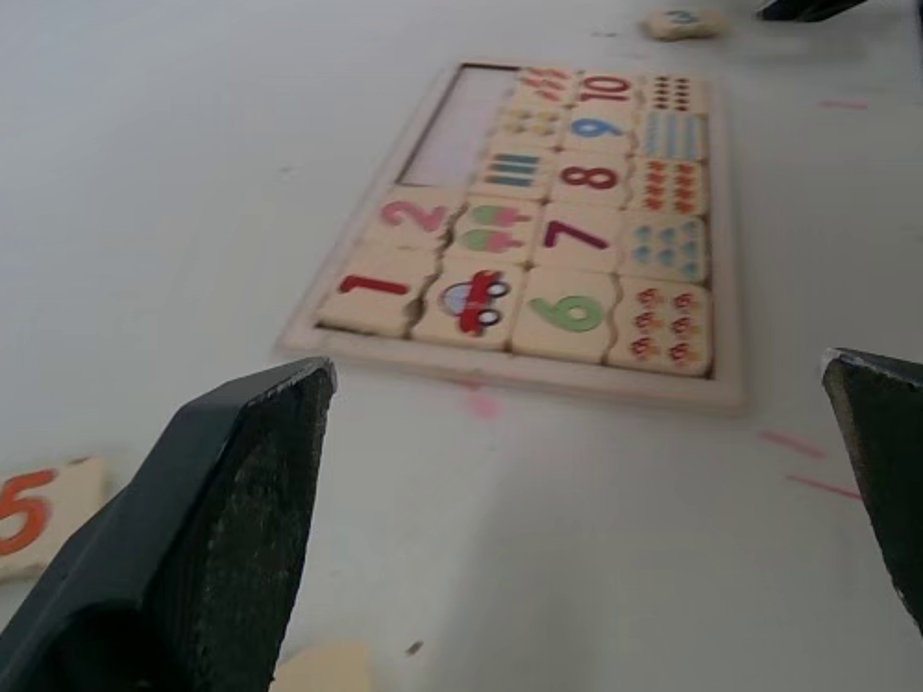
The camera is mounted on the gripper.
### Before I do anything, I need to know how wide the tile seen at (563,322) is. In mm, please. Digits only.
26

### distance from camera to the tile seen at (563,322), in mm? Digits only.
209

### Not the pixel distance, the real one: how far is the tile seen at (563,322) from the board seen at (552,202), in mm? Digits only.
60

